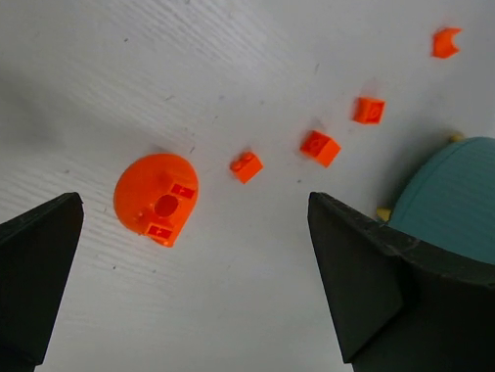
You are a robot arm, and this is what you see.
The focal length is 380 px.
Q1. If this photo were flipped vertically, which side would the rounded orange lego near (156, 195) be on, left or right?
A1. Left

Q2. If the tiny orange lego near (320, 148) and the rounded orange lego near (156, 195) were accidentally swapped, on which side of the rounded orange lego near (156, 195) would the tiny orange lego near (320, 148) then be, left or right?
A2. Left

